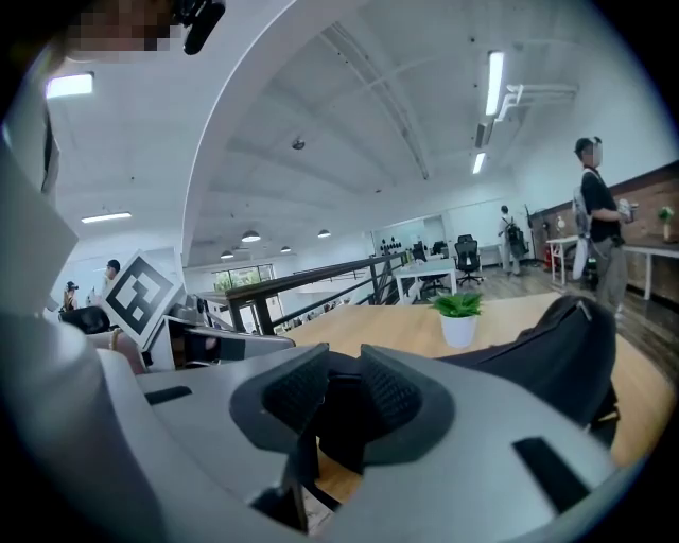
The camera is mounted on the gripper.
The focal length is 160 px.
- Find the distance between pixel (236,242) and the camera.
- 558.4 cm.
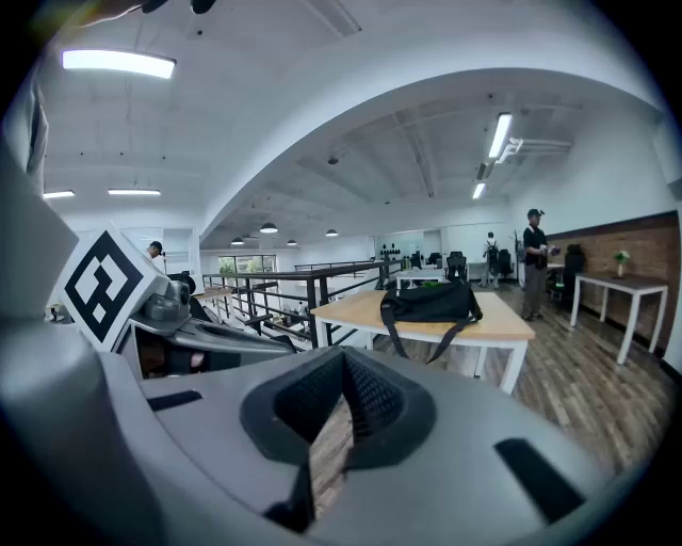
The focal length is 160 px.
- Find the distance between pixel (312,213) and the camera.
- 638.0 cm.
